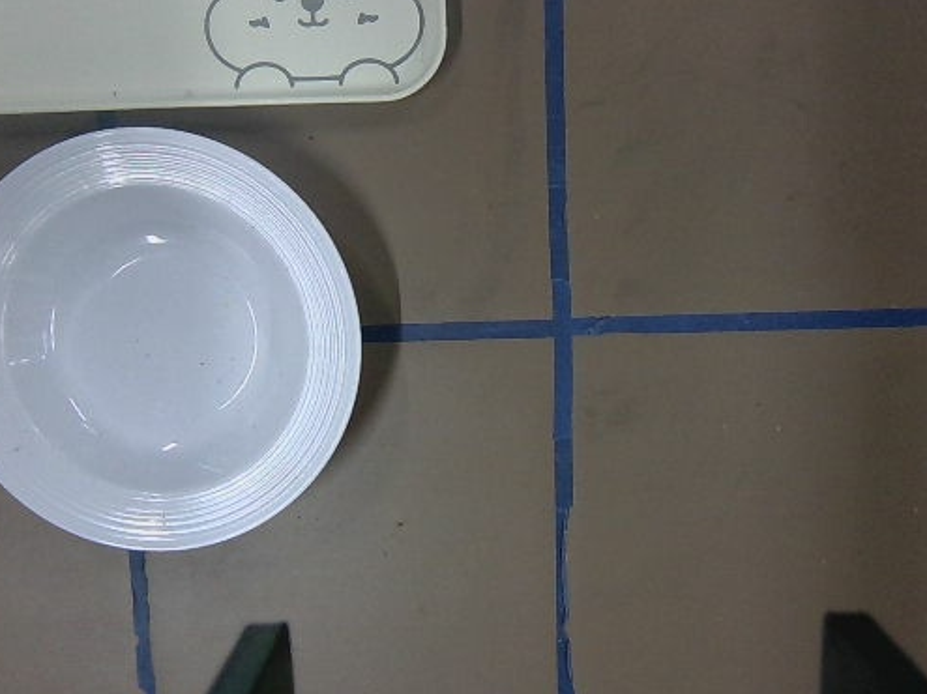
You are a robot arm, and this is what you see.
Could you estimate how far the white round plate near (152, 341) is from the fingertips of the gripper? My estimate: 37.8 centimeters.
